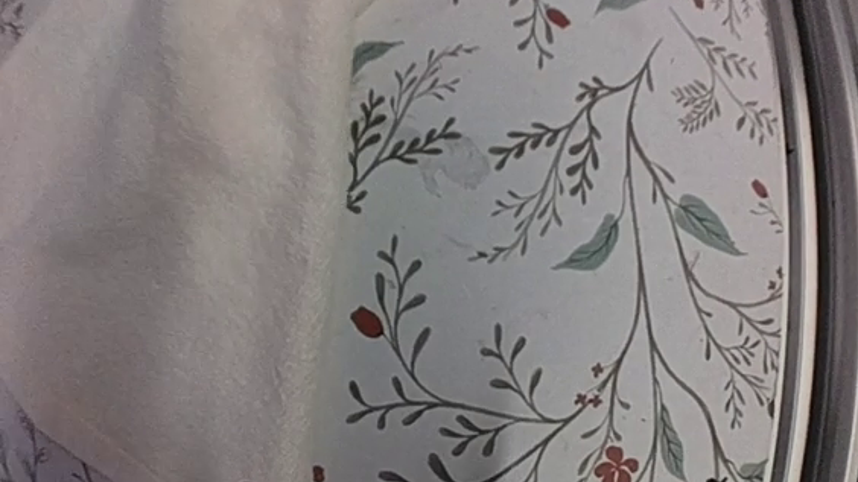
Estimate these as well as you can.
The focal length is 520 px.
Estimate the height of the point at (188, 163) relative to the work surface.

Approx. 0.000 m.

